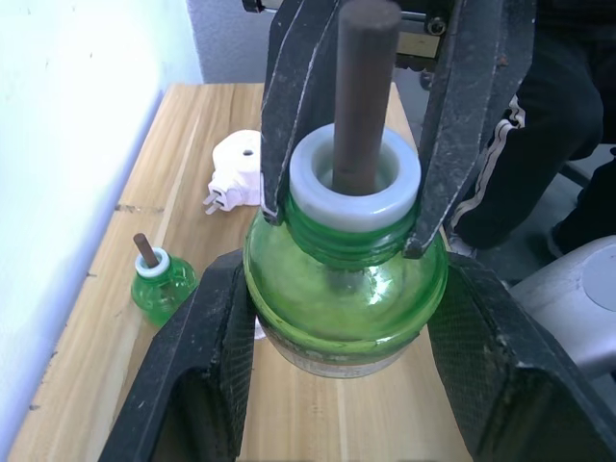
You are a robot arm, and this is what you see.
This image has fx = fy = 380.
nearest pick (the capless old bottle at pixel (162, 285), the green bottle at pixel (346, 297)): green bottle
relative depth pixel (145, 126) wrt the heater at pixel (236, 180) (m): 0.116
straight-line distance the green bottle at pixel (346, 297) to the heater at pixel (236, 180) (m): 0.262
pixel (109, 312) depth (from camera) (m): 0.273
